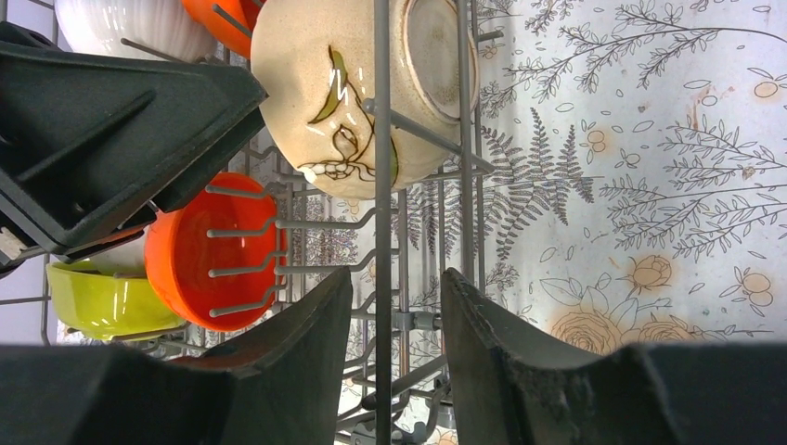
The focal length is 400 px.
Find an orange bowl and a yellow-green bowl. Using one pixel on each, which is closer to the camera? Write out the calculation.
Orange bowl: pixel (184, 254), depth: about 24.5 cm
Yellow-green bowl: pixel (108, 306), depth: about 28.7 cm
Compare the depths: 24.5 < 28.7
Answer: orange bowl
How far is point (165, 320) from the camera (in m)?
0.31
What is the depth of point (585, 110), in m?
0.24
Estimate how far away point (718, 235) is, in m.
0.21
